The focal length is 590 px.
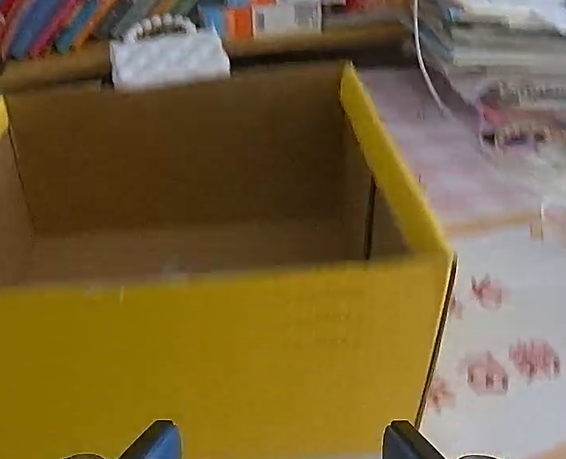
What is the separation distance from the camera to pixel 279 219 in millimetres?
444

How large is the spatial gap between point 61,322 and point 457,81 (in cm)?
49.0

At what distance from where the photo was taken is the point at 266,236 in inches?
16.88

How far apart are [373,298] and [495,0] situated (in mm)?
490

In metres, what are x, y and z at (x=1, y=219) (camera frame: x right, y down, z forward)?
(-0.184, -0.010, 0.362)

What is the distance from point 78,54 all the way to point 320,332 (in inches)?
23.61

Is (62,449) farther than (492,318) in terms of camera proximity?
No

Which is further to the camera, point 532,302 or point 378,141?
point 532,302

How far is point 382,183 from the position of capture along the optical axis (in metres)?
0.291

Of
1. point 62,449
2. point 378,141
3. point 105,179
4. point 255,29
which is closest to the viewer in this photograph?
point 62,449

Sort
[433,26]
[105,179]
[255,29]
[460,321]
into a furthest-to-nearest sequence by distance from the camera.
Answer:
[255,29], [433,26], [105,179], [460,321]

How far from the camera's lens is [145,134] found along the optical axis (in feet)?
1.293

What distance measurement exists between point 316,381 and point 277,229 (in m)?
0.209

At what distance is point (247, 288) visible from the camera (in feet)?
0.669

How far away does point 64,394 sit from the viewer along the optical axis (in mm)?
229

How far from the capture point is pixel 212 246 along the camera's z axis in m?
0.420

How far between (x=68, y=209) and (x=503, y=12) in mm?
435

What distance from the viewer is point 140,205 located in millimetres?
426

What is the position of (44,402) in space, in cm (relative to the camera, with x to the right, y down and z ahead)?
(-10.1, 7.1, 23.1)

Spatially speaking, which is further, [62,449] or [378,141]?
[378,141]

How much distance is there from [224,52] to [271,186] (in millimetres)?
326

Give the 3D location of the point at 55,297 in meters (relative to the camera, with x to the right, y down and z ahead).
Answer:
(-0.080, 0.023, 0.198)

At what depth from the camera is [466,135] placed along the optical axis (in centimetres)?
57.0
